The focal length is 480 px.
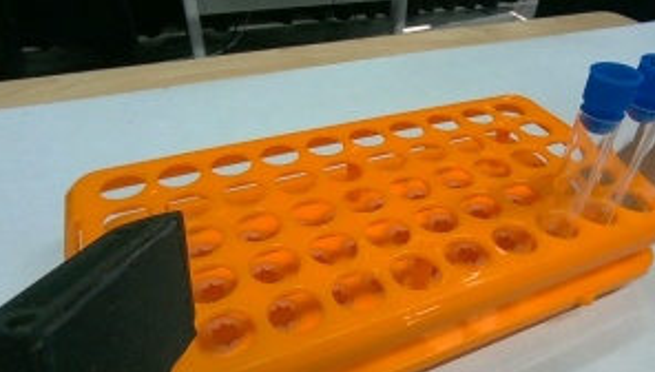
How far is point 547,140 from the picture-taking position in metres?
0.242

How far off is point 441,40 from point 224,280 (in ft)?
1.458

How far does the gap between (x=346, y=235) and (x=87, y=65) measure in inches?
76.10

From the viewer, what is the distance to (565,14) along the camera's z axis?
1406 millimetres

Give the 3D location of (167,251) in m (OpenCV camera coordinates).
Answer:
(-0.026, 0.011, 0.081)

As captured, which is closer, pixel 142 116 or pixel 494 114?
pixel 494 114

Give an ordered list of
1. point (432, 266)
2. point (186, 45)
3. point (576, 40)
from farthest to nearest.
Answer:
1. point (186, 45)
2. point (576, 40)
3. point (432, 266)

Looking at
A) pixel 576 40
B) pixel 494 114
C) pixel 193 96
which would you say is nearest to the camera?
pixel 494 114

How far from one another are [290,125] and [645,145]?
0.764 ft

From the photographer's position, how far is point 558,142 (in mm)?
242

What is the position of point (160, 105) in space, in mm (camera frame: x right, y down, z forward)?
(-121, -58, 371)

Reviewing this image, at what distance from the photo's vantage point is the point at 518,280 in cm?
17.0

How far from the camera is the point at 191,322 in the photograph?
0.087 metres

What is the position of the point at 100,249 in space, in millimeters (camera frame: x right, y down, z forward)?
(-34, 10, 76)

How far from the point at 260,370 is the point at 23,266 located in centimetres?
16.0

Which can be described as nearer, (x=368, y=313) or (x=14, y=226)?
(x=368, y=313)

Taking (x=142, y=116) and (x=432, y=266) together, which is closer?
(x=432, y=266)

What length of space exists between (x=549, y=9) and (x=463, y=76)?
1.272 meters

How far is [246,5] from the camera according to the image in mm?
1696

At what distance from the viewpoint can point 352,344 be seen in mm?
152

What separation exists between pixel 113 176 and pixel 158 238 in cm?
15.2

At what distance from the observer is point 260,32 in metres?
2.152

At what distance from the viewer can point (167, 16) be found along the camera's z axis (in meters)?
2.093
